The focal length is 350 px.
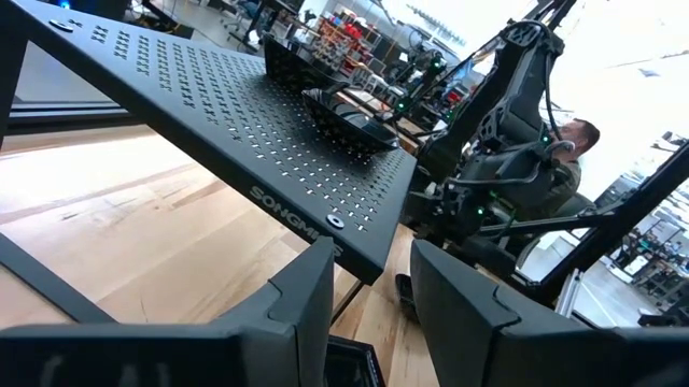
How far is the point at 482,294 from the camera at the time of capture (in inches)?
2.77

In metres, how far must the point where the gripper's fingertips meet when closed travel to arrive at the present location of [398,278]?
0.36

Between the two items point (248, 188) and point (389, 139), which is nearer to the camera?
point (248, 188)

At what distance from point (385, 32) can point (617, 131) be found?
8.543 ft

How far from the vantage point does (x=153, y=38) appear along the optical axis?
9.62 inches

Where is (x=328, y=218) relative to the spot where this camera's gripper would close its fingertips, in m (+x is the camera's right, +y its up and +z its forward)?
(-0.019, 0.009, 0.053)

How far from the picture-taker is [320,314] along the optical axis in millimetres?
77

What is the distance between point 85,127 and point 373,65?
3.93 metres

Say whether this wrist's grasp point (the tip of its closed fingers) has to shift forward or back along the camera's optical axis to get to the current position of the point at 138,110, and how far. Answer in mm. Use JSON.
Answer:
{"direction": "forward", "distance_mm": 56}

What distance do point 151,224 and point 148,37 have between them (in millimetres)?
162

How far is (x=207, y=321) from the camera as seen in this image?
0.26 m

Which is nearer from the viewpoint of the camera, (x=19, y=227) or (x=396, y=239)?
(x=19, y=227)

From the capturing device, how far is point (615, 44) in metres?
3.37

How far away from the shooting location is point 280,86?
0.35 meters

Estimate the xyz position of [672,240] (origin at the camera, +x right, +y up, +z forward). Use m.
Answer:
(3.234, -0.438, 3.428)

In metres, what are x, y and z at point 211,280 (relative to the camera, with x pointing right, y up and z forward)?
(-0.118, -0.073, 0.303)

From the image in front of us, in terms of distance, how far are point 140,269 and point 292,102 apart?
7.35 inches

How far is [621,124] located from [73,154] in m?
4.37

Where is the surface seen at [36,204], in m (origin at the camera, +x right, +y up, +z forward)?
(-0.243, -0.007, 0.269)

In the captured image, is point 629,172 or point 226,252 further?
point 629,172

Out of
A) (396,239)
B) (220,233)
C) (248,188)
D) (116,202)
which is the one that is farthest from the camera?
(396,239)

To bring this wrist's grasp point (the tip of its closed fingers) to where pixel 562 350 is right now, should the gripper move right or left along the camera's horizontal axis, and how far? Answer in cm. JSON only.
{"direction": "right", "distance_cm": 1.8}

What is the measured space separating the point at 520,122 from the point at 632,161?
12.954ft

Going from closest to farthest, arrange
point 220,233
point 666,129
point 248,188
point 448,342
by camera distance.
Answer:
point 448,342
point 248,188
point 220,233
point 666,129

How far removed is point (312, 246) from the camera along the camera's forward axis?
9.7 centimetres

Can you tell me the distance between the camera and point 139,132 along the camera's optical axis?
16.99 inches

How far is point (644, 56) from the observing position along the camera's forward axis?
3.30 metres
